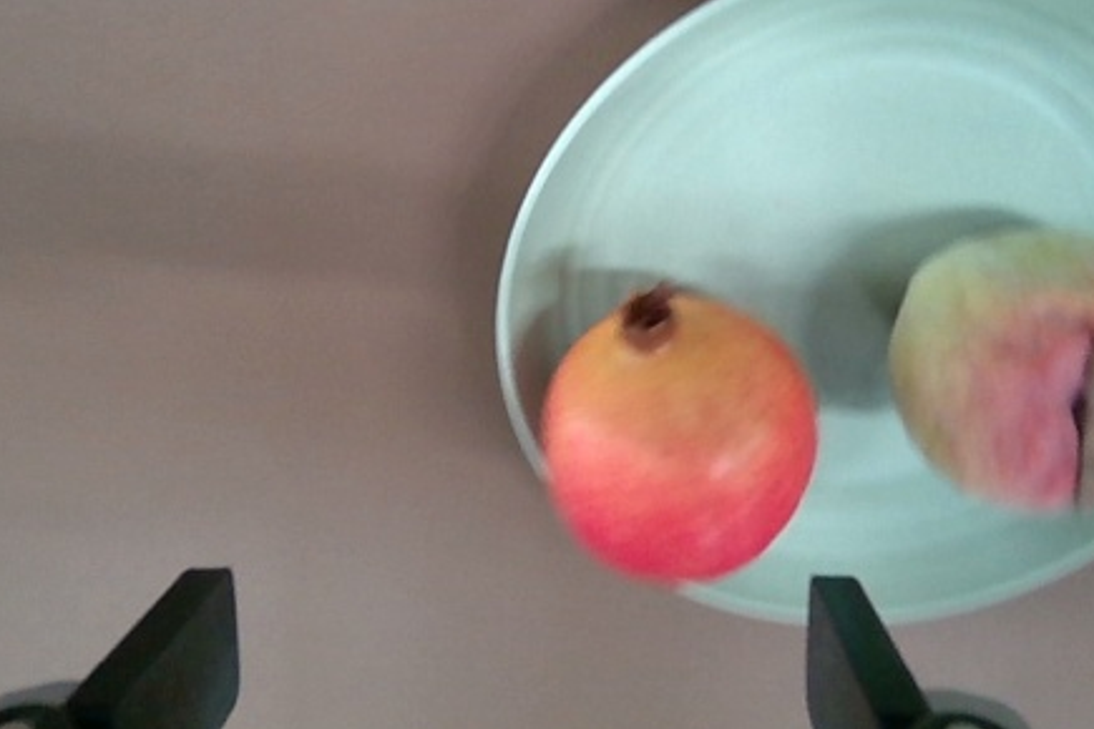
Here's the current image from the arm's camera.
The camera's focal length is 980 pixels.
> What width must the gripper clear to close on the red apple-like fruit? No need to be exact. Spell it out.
Seven centimetres.
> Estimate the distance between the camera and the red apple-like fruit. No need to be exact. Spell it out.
Twenty-three centimetres.
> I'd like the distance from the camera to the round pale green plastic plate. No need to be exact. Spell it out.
Twenty-seven centimetres.
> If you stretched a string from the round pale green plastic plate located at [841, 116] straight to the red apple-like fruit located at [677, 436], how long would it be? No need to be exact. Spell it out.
Ten centimetres.
